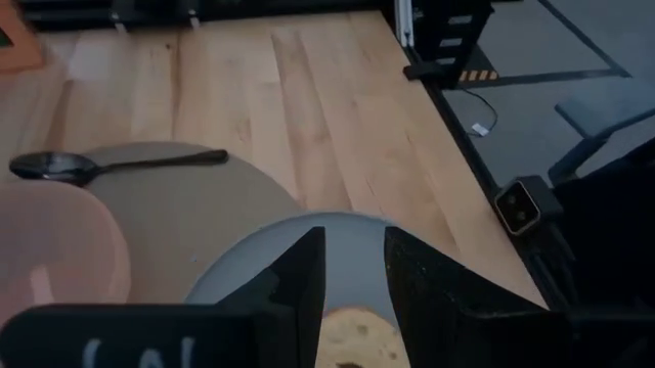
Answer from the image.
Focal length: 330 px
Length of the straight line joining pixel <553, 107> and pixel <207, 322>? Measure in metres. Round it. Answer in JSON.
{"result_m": 2.24}
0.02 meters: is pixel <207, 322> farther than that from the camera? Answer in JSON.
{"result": true}
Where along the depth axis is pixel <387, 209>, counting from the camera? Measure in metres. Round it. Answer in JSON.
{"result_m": 0.35}
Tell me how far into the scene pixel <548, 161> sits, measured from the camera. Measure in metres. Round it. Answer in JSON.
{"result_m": 1.60}
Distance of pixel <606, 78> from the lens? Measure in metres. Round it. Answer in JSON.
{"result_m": 2.03}
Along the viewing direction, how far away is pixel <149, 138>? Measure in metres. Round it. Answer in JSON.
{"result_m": 0.39}
